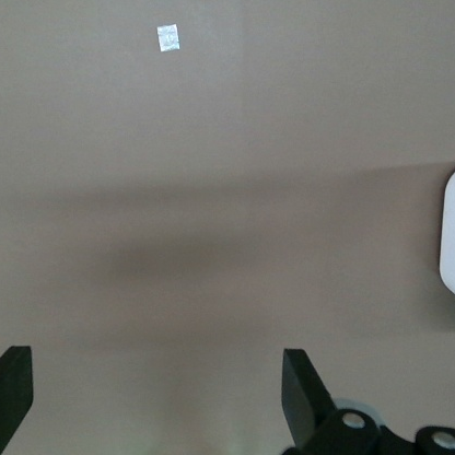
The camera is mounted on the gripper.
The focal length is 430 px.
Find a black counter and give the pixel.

No black counter in view, so I can't say.

